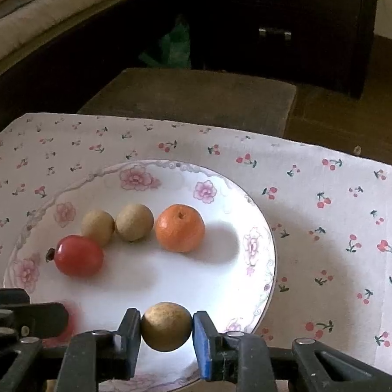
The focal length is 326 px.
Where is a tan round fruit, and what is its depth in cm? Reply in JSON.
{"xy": [165, 326], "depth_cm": 13.3}
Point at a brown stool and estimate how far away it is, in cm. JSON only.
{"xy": [188, 92], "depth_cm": 40.6}
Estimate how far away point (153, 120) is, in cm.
35.2
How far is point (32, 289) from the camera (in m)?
0.221
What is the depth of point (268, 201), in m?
0.262
